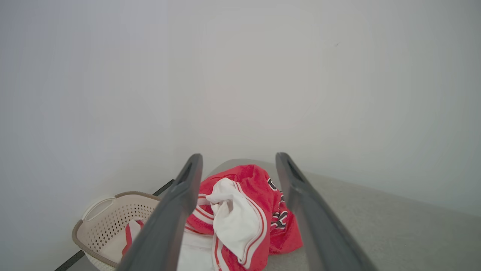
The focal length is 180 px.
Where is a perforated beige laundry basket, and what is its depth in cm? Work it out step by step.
Location: (99, 230)
Edges: (88, 258), (131, 191)
Size in pixels = √((131 − 88)² + (258 − 191)²) = 80 px
True size ≈ 23.6 cm
Depth = focal length × true size / size in pixels = 180 × 23.6 / 80 = 53.1 cm
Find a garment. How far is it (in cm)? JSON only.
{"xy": [241, 213], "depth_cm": 24.3}
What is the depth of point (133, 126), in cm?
63.1
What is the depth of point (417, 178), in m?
0.54
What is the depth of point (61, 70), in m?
0.41
